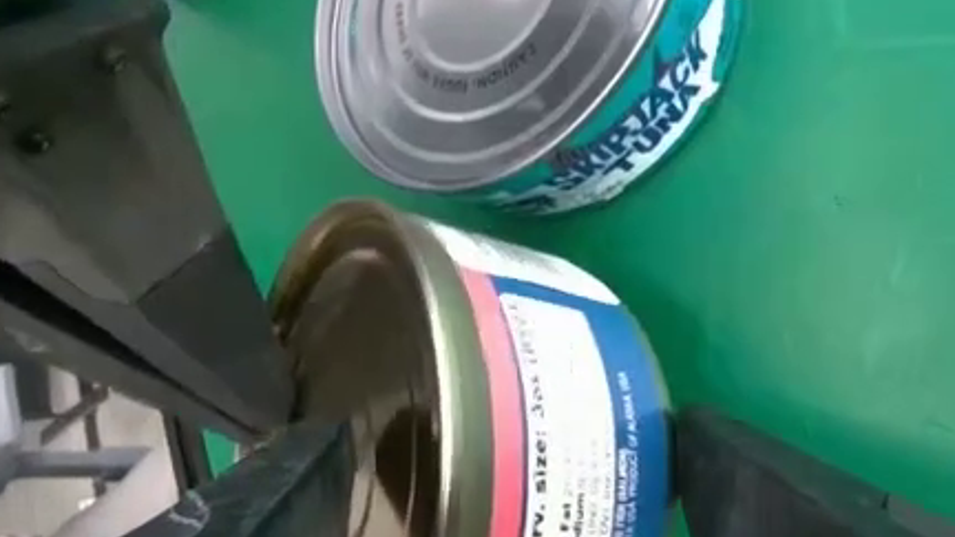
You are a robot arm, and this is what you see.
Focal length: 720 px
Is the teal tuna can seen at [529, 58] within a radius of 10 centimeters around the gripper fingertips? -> Yep
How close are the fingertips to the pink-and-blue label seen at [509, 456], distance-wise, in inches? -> I'd put it at 0.4 inches.
